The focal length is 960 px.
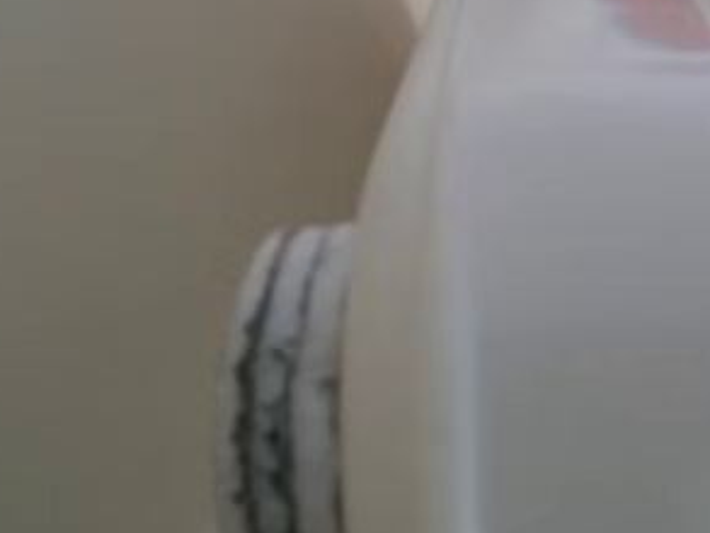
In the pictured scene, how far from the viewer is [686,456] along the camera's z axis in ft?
0.20

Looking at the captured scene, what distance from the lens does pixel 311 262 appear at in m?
0.07

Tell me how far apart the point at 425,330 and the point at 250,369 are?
0.50 inches

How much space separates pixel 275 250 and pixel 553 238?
0.069 ft

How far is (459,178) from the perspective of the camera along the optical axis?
0.226ft

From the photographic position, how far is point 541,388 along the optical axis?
62 mm

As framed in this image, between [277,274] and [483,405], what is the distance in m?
0.02

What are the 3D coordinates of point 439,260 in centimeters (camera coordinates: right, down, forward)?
(0.6, 0.0, 6.5)

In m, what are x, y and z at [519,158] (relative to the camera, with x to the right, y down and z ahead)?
(0.012, -0.008, 0.069)

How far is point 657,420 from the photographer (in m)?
0.06

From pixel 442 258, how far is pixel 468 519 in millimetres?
18

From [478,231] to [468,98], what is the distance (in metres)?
0.01

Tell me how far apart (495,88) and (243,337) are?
1.09 inches

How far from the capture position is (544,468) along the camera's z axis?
2.41 inches

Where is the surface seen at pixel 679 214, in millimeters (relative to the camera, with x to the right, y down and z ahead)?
(23, -4, 65)

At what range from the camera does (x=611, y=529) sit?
0.06 metres

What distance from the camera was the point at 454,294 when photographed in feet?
0.21

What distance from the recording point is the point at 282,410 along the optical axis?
67mm
